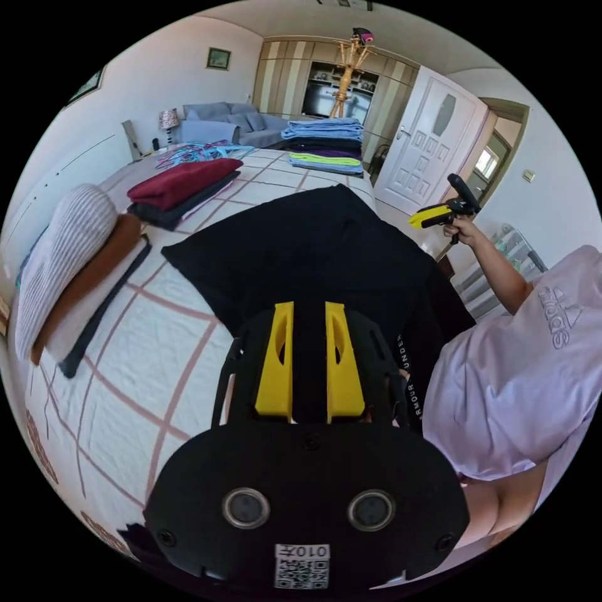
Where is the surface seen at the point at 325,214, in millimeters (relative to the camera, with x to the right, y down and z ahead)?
(76, -315, 552)

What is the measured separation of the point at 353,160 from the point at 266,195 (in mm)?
630

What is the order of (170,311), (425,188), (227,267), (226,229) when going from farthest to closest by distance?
(425,188)
(226,229)
(227,267)
(170,311)

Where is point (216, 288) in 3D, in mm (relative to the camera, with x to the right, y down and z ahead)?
(-182, -39, 341)

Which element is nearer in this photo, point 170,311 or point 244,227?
point 170,311

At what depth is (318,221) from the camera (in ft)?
1.718

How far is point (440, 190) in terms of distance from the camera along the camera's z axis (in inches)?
70.71

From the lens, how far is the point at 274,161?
842mm

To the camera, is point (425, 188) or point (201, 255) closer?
point (201, 255)

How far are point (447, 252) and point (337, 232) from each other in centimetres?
204.4

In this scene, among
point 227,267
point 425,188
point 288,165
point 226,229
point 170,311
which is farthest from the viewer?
point 425,188

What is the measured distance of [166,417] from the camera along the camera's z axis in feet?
0.676

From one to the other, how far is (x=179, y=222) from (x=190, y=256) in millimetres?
194

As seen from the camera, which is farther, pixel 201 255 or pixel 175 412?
pixel 201 255

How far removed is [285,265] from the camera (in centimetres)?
40.3

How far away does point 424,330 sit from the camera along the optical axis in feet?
1.428

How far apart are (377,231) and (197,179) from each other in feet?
2.071

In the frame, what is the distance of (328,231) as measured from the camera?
502mm

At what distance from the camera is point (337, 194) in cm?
66.5

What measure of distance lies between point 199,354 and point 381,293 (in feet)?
1.398

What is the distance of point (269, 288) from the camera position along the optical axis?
14.22 inches

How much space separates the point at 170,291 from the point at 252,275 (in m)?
0.193

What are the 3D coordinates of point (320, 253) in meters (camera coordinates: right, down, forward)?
(0.045, -0.138, 0.441)
